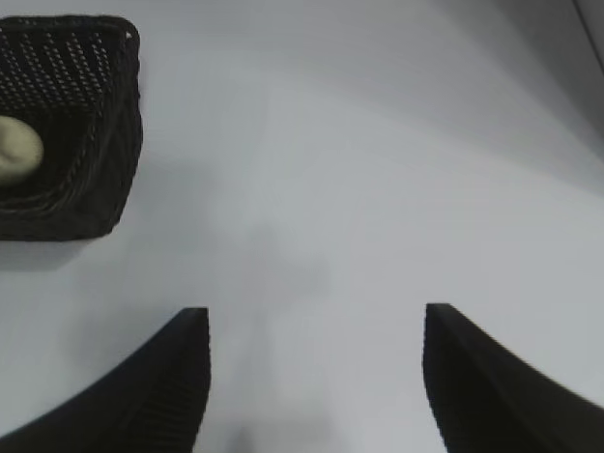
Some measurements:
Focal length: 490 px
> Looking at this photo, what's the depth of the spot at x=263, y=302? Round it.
0.34 metres or so.
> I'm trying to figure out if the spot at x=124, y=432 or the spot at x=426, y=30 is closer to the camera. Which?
It looks like the spot at x=124, y=432 is nearer.
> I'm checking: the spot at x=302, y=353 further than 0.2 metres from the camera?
yes
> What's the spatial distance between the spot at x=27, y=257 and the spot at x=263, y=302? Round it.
About 0.17 metres.
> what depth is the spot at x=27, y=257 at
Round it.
Approximately 0.36 metres.
